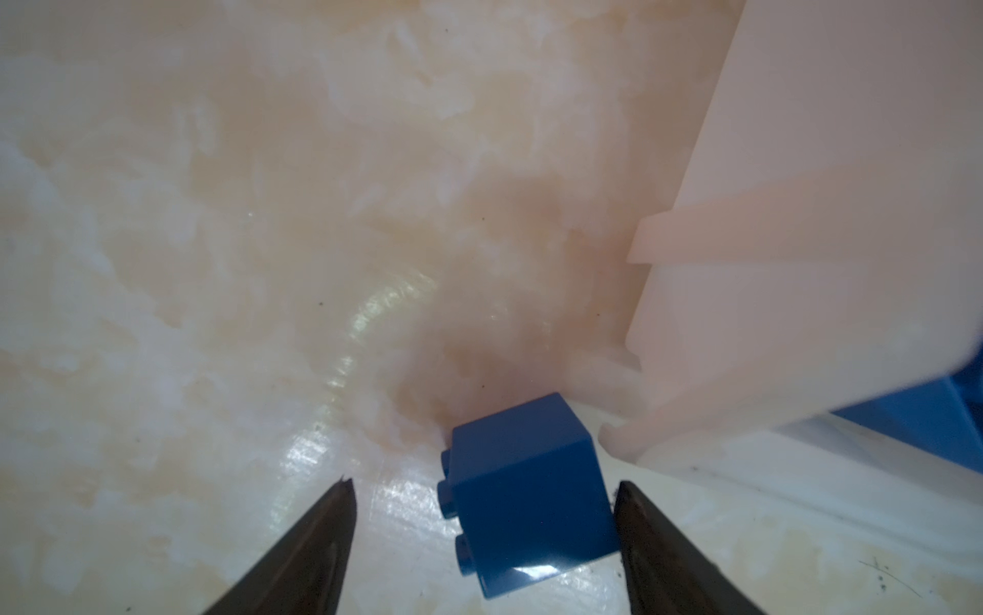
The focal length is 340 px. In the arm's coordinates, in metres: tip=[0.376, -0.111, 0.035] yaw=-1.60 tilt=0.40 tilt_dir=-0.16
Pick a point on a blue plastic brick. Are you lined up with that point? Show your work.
Blue plastic brick: at (524, 492)
Spot straight below the gripper: (481, 499)
Offset right in the image ≈ 0.011 m
Offset up in the image ≈ 0.005 m
Image right, in the arm's axes = (cos(yaw), sin(yaw)) = (cos(-1.60), sin(-1.60)) = (-0.029, -1.000)
Image up, in the arm's axes = (-sin(yaw), cos(yaw)) = (1.000, -0.029)
Move = offset right * image right + offset up * image up = 0.011 * (-0.029, -1.000) + 0.005 * (1.000, -0.029) = (0.005, -0.011) m
Goal = tip + move = (0.376, -0.111) + (0.005, -0.011) = (0.381, -0.122) m
Length of the move = sqrt(0.005^2 + (-0.011)^2) = 0.012 m
Lined up (within 0.02 m)? 0.012 < 0.02, so yes
